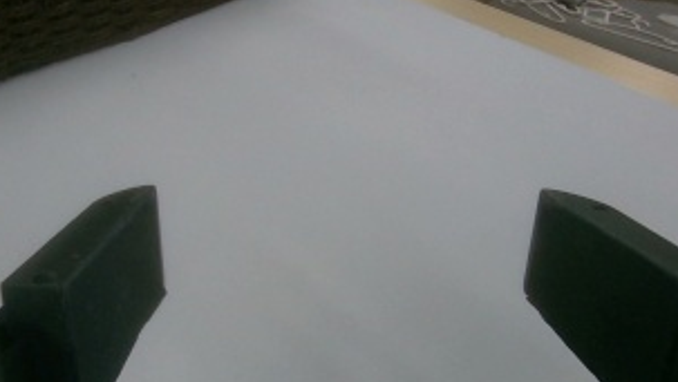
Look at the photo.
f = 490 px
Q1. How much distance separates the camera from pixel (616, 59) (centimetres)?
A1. 45.6

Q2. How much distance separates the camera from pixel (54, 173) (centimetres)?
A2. 27.0

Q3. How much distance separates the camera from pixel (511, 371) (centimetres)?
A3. 21.3

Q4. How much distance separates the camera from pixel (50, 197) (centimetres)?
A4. 25.6

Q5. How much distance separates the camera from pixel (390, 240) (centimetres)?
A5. 25.8

